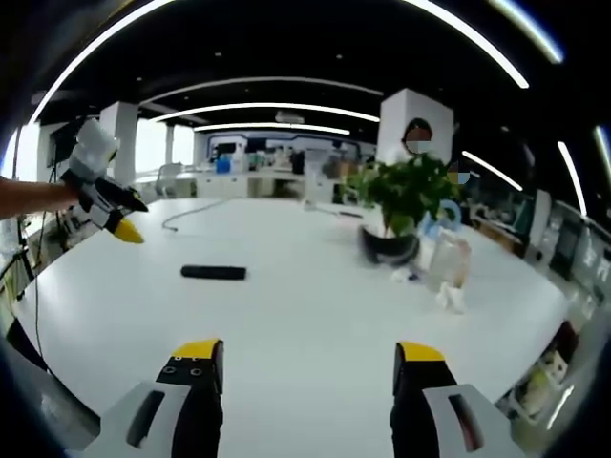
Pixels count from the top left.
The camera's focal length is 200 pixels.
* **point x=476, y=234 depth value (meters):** 1.022
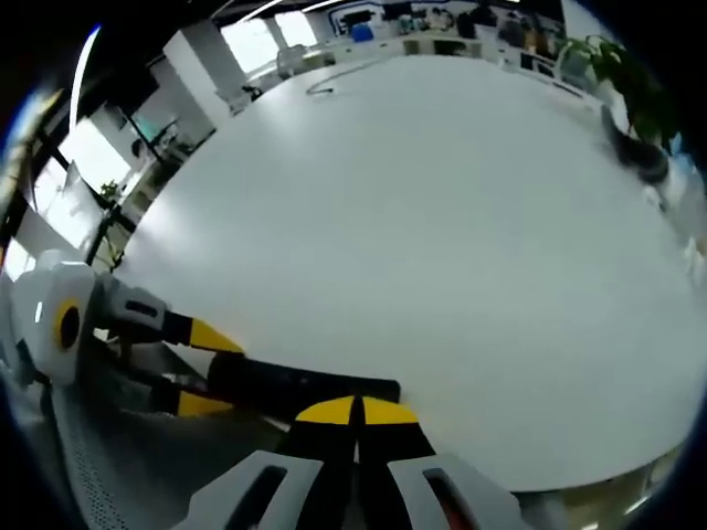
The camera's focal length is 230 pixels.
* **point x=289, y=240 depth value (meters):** 0.211
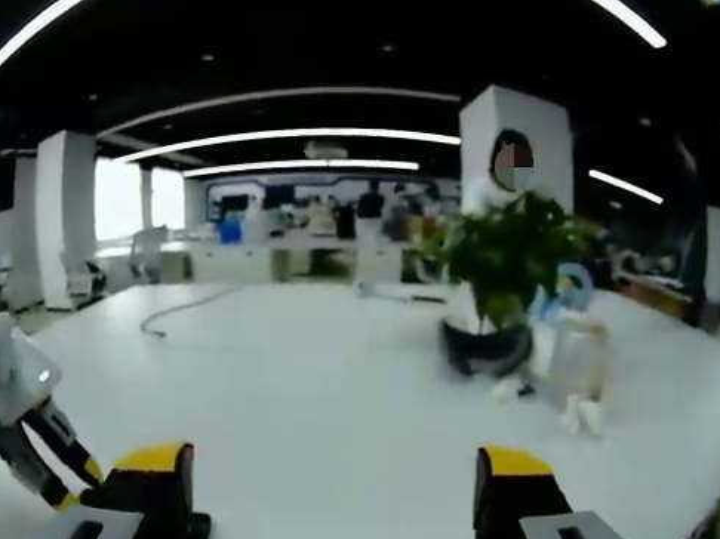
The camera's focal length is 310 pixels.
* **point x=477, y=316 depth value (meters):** 0.572
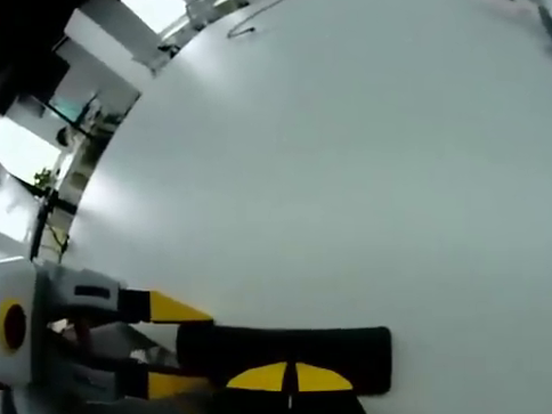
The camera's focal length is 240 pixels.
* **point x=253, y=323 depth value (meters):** 0.145
